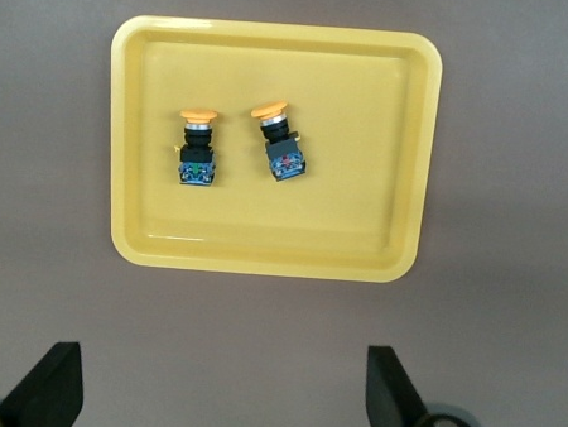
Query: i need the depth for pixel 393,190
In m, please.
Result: 0.546 meters
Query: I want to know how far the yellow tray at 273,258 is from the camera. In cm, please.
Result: 55.1 centimeters
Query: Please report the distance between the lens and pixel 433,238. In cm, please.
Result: 56.0 centimeters
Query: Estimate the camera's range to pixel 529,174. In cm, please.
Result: 54.1 centimeters
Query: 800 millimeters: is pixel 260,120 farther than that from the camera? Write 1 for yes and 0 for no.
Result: 0
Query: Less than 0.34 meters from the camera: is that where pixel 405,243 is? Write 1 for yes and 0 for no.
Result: 0
